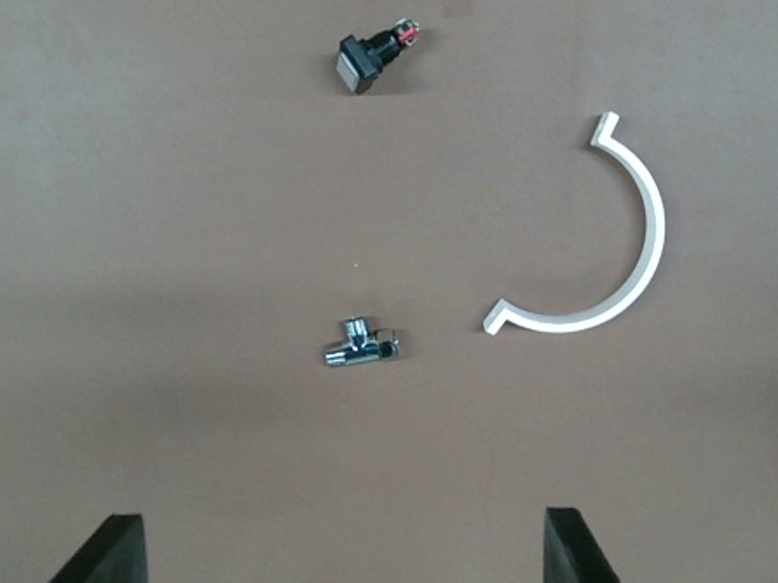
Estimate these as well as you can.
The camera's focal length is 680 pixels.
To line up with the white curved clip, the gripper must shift right.
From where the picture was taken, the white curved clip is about 0.530 m away.
